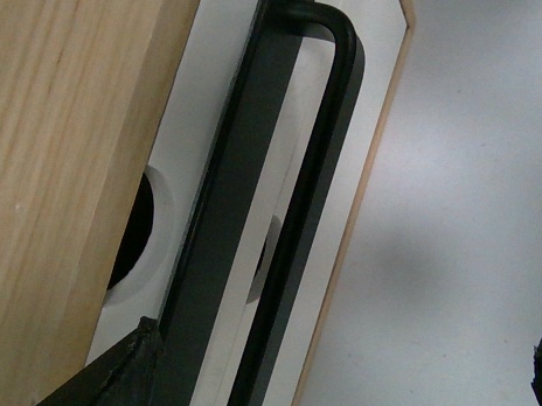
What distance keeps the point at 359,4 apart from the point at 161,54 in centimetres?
14.6

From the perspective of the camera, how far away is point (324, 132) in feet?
0.486

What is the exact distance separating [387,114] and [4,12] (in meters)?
0.229

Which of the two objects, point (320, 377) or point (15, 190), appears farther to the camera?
point (320, 377)

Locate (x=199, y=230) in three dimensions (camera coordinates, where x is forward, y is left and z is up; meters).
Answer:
(0.148, 0.022, -0.009)

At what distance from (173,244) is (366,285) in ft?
0.580

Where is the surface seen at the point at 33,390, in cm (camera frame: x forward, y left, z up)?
(11.5, 5.9, -4.6)

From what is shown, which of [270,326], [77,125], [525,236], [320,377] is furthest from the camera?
[320,377]

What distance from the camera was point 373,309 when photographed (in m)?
0.286

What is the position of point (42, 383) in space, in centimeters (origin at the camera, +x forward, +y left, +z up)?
(11.3, 5.6, -4.4)

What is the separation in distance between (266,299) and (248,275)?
0.128ft

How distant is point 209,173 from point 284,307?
0.049 m

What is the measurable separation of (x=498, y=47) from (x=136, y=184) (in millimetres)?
251

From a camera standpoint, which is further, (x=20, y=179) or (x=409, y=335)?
(x=409, y=335)

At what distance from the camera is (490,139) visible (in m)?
0.272

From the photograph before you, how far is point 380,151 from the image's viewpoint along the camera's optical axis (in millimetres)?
302

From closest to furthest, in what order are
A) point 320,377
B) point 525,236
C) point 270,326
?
point 270,326 → point 525,236 → point 320,377

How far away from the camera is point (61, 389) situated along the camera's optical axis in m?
0.078

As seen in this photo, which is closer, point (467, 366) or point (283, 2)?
point (283, 2)

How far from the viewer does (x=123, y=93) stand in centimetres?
11.5

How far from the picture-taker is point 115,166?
114mm

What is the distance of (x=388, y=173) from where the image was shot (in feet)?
0.973

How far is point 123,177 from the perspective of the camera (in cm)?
11.7
